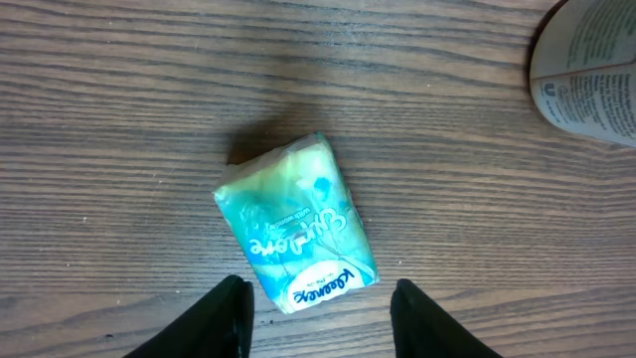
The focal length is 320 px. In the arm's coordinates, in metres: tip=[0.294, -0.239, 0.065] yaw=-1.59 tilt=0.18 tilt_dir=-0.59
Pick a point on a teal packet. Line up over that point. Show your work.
Teal packet: at (281, 193)
Where the gripper would land: (307, 238)
Error right in the image ≈ -0.009 m
Error up in the image ≈ 0.018 m
Image right, in the arm's axes = (cos(yaw), sin(yaw)) = (cos(-1.59), sin(-1.59)) = (-0.019, -1.000)
Image up, in the arm's axes = (-sin(yaw), cos(yaw)) = (1.000, -0.019)
Move = error right * image right + error up * image up = -0.009 * (-0.019, -1.000) + 0.018 * (1.000, -0.019) = (0.018, 0.009) m
New position = tip + move = (0.294, -0.239) + (0.018, 0.009) = (0.312, -0.230) m
Length of the move = sqrt(0.018^2 + 0.009^2) = 0.02012 m
Lined up before the move (within 0.02 m)? 0.02012 >= 0.02, so no
